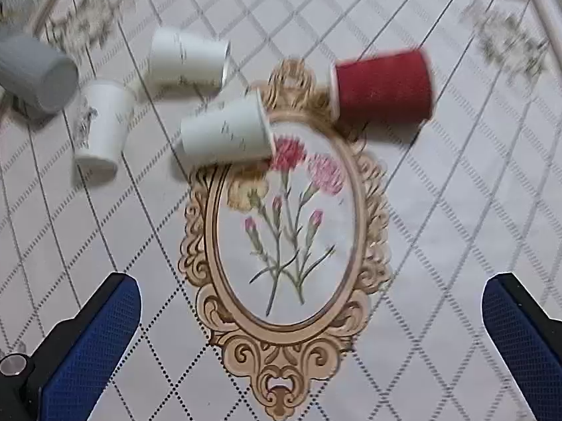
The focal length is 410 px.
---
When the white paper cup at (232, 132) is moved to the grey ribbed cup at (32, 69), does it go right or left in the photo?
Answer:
left
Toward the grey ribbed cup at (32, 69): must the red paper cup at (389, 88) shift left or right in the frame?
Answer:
left
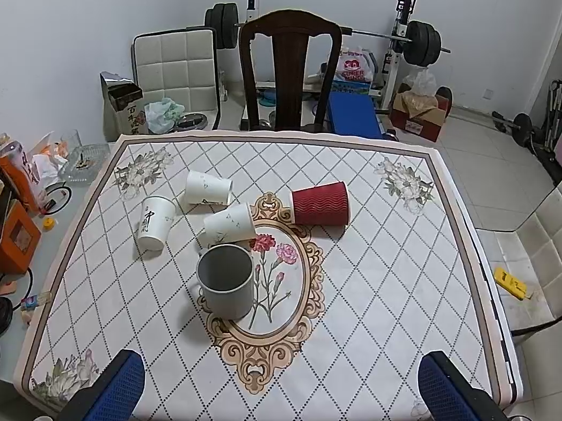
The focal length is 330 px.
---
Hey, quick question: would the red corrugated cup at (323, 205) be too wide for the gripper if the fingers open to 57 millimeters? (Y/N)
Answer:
Y
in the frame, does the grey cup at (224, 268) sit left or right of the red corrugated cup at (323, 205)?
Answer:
left
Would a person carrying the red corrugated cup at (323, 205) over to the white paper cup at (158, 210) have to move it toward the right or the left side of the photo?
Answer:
left
